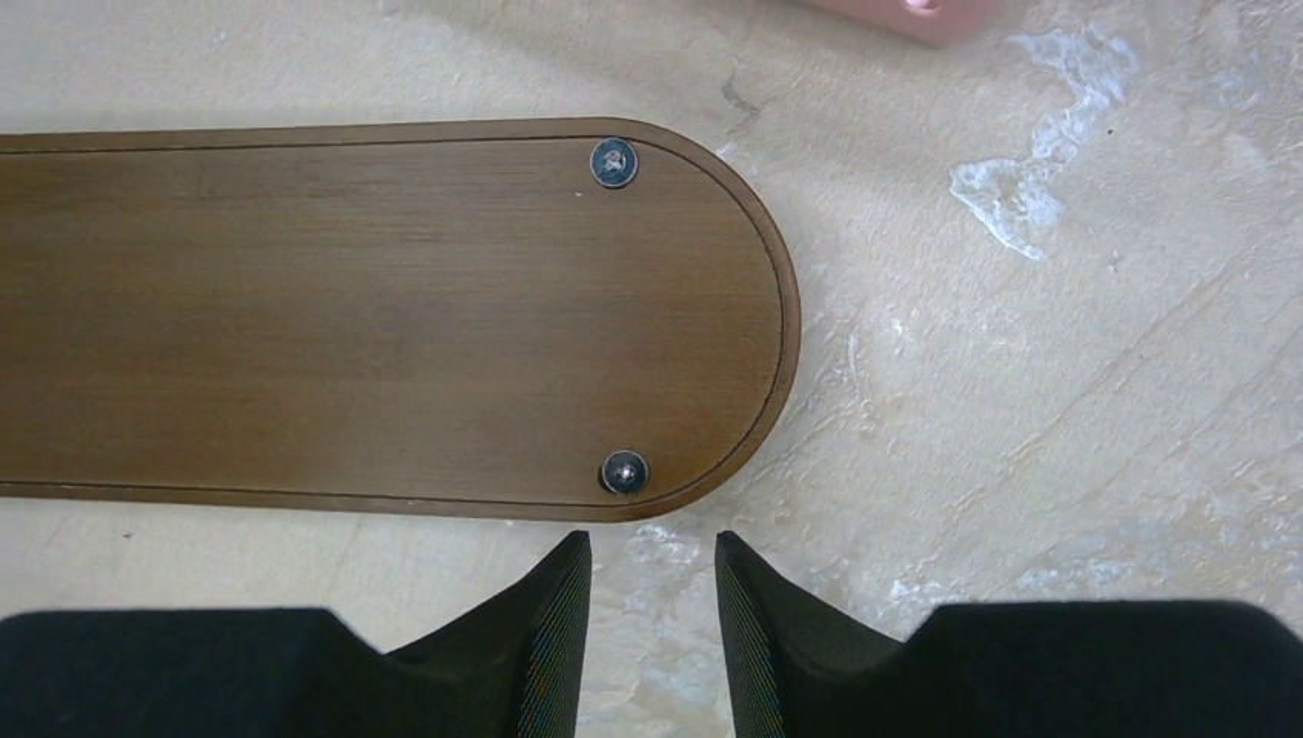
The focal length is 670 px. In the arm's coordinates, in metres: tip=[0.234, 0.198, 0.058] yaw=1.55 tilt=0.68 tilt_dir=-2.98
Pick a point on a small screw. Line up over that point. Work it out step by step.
Small screw: pixel (612, 162)
Where the gripper would land: (670, 504)
Offset right in the picture ≈ -0.014 m
Offset up in the picture ≈ 0.089 m
Picture right, in the arm's axes = (cos(yaw), sin(yaw)) = (cos(1.55), sin(1.55)) = (0.021, 1.000)
Picture up, in the arm's axes = (-sin(yaw), cos(yaw)) = (-1.000, 0.021)
Move = offset right × picture right + offset up × picture up = -0.014 × (0.021, 1.000) + 0.089 × (-1.000, 0.021) = (-0.089, -0.012) m
Goal = tip + move = (0.234, 0.198) + (-0.089, -0.012) = (0.145, 0.186) m
Length of the move = √((-0.089)² + (-0.012)²) = 0.090 m
Lined up before the move (within 0.02 m)? 0.090 ≥ 0.02, so no
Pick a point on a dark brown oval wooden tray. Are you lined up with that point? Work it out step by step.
Dark brown oval wooden tray: pixel (341, 319)
Where the gripper would land: (670, 504)
Offset right in the picture ≈ -0.091 m
Offset up in the picture ≈ 0.049 m
Picture right, in the arm's axes = (cos(yaw), sin(yaw)) = (cos(1.55), sin(1.55)) = (0.021, 1.000)
Picture up, in the arm's axes = (-sin(yaw), cos(yaw)) = (-1.000, 0.021)
Move = offset right × picture right + offset up × picture up = -0.091 × (0.021, 1.000) + 0.049 × (-1.000, 0.021) = (-0.051, -0.090) m
Goal = tip + move = (0.234, 0.198) + (-0.051, -0.090) = (0.183, 0.108) m
Length of the move = √((-0.051)² + (-0.090)²) = 0.103 m
Lined up (within 0.02 m)? 0.103 ≥ 0.02, so no
